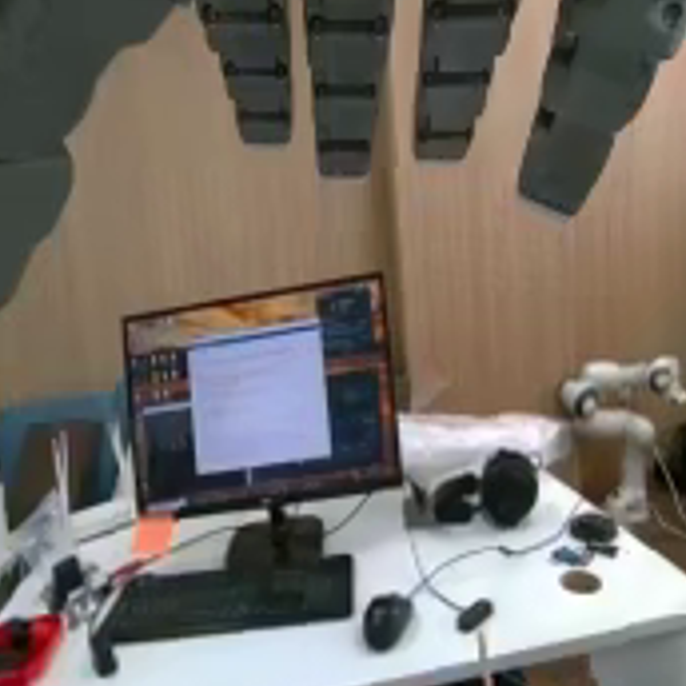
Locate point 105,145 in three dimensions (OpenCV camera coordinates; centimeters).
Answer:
(-113.3, -71.0, 255.2)

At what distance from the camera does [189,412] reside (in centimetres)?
107.0

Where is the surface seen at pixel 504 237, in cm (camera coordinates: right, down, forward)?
(74.8, -36.9, 259.3)

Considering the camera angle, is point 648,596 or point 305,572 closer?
point 648,596

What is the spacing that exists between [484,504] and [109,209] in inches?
85.62

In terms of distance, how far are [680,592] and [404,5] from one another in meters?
2.233

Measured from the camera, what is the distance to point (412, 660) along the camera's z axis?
75.7 cm

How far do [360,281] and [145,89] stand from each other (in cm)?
195.7

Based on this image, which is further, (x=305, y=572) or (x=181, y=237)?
(x=181, y=237)

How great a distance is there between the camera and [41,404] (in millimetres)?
2390

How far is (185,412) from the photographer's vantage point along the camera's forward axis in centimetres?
107.1

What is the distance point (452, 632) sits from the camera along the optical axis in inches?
31.43

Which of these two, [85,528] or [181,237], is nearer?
[85,528]

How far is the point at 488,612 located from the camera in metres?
0.819

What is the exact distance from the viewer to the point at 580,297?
2692 mm

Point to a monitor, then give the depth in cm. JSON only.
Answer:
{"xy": [265, 396], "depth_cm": 106.7}

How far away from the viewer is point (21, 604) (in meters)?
1.012

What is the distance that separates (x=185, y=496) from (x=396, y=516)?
0.435 metres
